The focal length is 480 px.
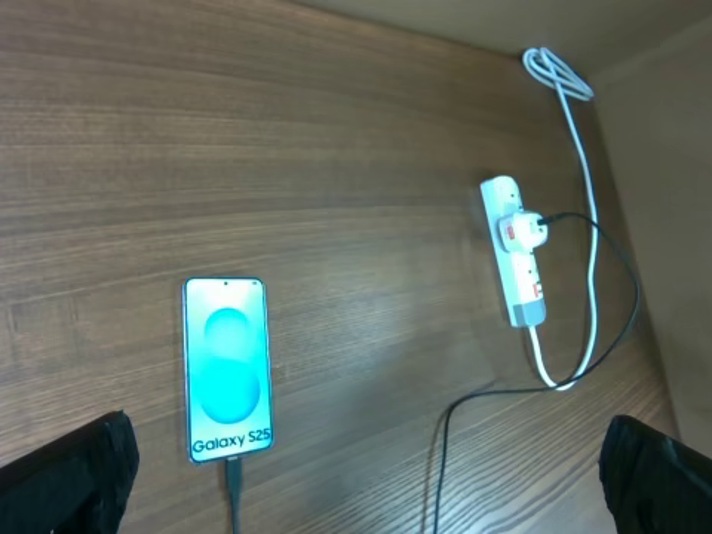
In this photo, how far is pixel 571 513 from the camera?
2.073 ft

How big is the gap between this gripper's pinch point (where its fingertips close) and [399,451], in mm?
425

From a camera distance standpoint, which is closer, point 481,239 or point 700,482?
point 700,482

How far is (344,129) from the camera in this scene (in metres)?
0.527

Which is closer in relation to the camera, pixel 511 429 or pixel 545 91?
pixel 511 429

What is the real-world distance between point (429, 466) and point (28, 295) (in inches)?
15.66

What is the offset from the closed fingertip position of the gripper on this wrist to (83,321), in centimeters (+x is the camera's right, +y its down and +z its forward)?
(-19.9, 0.5, 25.8)

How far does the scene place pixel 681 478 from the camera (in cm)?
7.0

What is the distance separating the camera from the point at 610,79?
0.869m

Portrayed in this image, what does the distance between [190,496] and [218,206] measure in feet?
0.772

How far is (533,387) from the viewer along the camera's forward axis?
0.632 metres

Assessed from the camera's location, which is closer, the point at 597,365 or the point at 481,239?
the point at 481,239

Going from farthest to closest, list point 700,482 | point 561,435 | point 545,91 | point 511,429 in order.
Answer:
point 545,91, point 561,435, point 511,429, point 700,482

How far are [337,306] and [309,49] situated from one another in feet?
0.912

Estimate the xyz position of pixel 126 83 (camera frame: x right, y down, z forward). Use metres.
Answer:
(-0.188, -0.151, 0.402)

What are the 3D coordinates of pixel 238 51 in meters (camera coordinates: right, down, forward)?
(-0.114, -0.209, 0.469)

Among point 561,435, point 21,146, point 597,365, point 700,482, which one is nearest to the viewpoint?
point 700,482

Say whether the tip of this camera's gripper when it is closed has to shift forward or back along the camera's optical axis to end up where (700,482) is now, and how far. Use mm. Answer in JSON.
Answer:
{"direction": "back", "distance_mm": 29}

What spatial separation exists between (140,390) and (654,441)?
14.24 inches

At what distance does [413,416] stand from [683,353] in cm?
62.4

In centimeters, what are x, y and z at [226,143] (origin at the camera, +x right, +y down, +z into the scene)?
(-11.8, -11.3, 44.4)

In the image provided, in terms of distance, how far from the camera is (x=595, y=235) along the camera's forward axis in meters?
0.791

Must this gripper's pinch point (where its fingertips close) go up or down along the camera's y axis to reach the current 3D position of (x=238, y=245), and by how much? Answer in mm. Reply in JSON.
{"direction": "up", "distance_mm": 53}

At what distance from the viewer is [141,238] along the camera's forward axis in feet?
1.267

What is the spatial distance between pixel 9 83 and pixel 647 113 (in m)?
0.917

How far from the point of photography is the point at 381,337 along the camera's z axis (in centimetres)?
50.3

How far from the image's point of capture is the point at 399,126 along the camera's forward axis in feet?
1.895
